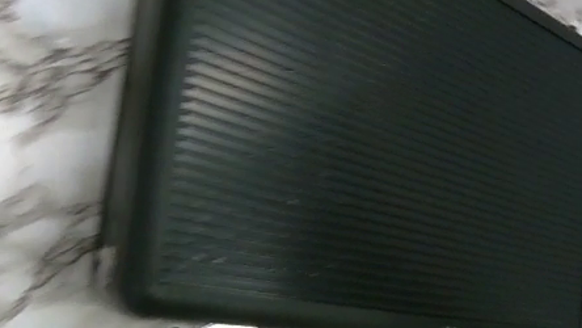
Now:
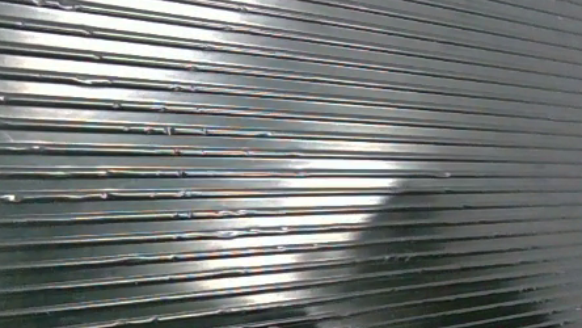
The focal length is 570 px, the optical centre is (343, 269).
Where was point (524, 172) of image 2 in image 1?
[491, 208]
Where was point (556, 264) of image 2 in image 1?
[506, 270]
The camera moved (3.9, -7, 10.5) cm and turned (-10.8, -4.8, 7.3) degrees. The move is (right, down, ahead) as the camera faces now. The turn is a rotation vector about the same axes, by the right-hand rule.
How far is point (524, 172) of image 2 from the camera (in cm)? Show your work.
Same point in image 1: (491, 208)
Lens distortion: small
With the camera's turn undone = (491, 208) rotated by (10.8, 4.8, -7.3) degrees = (534, 70)
Shift in y = 70 − 172 = -102 px
Pixels from centre = 70 − 269 = -199 px
Depth = (focal length × move down − pixels from centre × move ahead) ÷ shift = (570 × (-7) − (-199) × 10.5) ÷ (-102) = (-3990 − (-2089.5)) ÷ (-102) = -1900.5 ÷ (-102) = 18.6 cm
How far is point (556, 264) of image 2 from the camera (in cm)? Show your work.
Same point in image 1: (506, 270)
Lens distortion: small
With the camera's turn undone = (506, 270) rotated by (10.8, 4.8, -7.3) degrees = (555, 135)
Shift in y = 135 − 264 = -129 px
Pixels from centre = 135 − 269 = -134 px
Depth = (focal length × move down − pixels from centre × move ahead) ÷ shift = (570 × (-7) − (-134) × 10.5) ÷ (-129) = (-3990 − (-1407)) ÷ (-129) = -2583 ÷ (-129) = 20.0 cm
